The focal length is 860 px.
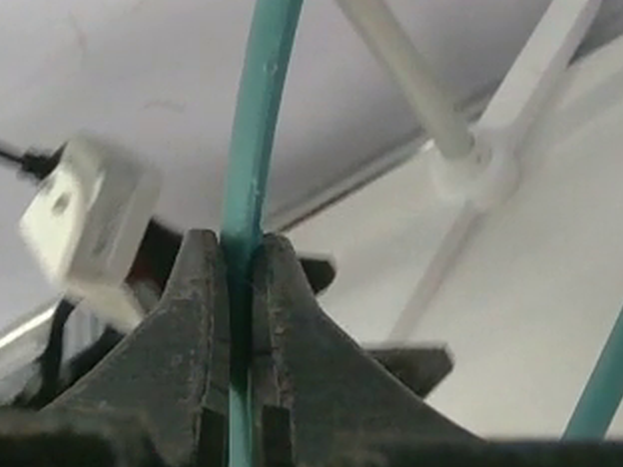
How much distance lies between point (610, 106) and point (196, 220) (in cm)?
38.0

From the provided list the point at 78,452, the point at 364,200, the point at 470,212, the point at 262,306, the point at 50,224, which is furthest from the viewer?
the point at 364,200

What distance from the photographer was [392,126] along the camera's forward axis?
30.00 inches

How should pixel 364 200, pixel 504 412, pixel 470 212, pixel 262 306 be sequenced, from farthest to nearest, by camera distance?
1. pixel 364 200
2. pixel 470 212
3. pixel 504 412
4. pixel 262 306

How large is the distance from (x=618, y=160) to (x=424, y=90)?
14.3cm

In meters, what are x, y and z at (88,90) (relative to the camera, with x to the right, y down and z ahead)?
(-0.180, -0.115, 0.678)

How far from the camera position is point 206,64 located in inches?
26.83

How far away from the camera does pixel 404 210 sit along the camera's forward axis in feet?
2.18

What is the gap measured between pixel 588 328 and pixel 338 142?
30.4 cm

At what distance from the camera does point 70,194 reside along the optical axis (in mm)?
290

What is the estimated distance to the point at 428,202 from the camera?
0.65 metres

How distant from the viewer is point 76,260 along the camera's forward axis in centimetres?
29.1

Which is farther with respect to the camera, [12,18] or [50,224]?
[12,18]

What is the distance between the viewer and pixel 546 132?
626 millimetres

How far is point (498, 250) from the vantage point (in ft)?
1.96

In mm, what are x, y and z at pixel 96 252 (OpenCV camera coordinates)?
(-74, 6, 295)

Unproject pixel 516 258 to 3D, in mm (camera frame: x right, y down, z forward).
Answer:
(135, 15, 586)

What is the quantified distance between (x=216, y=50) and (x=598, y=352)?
0.36 m

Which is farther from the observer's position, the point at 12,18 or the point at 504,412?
the point at 12,18

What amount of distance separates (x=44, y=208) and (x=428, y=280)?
13.85 inches

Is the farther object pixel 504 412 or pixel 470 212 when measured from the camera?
pixel 470 212

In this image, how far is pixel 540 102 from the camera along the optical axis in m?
0.63

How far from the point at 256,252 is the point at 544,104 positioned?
1.792 feet
